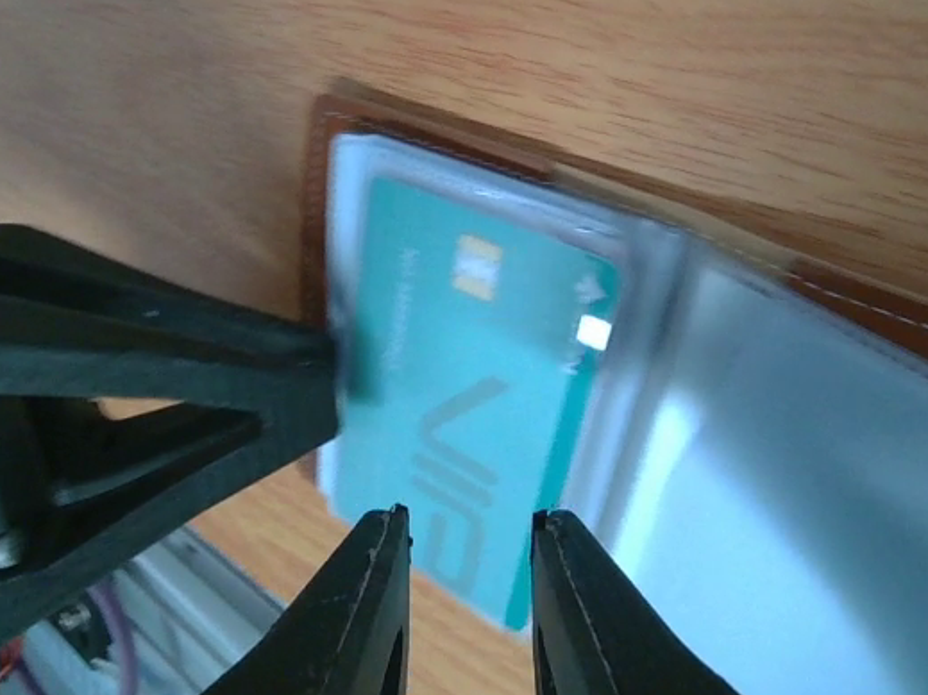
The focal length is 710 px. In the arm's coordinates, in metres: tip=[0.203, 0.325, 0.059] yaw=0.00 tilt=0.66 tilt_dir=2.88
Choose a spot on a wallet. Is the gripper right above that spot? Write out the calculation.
Wallet: pixel (798, 445)
Going straight down, the gripper lands at: (603, 437)
Error right in the image ≈ 0.031 m
Error up in the image ≈ 0.006 m
Image right, in the arm's axes = (cos(yaw), sin(yaw)) = (cos(0.00), sin(0.00)) = (1.000, 0.000)
Image up, in the arm's axes = (-sin(yaw), cos(yaw)) = (0.000, 1.000)
Move = error right × image right + error up × image up = 0.031 × (1.000, 0.000) + 0.006 × (0.000, 1.000) = (0.031, 0.006) m
Target = tip + move = (0.203, 0.325) + (0.031, 0.006) = (0.234, 0.331) m
Length of the move = √(0.031² + 0.006²) = 0.032 m
Lined up (within 0.02 m)? 0.032 ≥ 0.02, so no
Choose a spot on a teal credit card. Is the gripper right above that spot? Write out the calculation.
Teal credit card: pixel (480, 326)
Going straight down, the gripper lands at: (603, 437)
Error right in the image ≈ -0.025 m
Error up in the image ≈ 0.016 m
Image right, in the arm's axes = (cos(yaw), sin(yaw)) = (cos(0.00), sin(0.00)) = (1.000, 0.000)
Image up, in the arm's axes = (-sin(yaw), cos(yaw)) = (0.000, 1.000)
Move = error right × image right + error up × image up = -0.025 × (1.000, 0.000) + 0.016 × (0.000, 1.000) = (-0.025, 0.016) m
Target = tip + move = (0.203, 0.325) + (-0.025, 0.016) = (0.178, 0.341) m
Length of the move = √((-0.025)² + 0.016²) = 0.030 m
Lined up (within 0.02 m)? 0.030 ≥ 0.02, so no
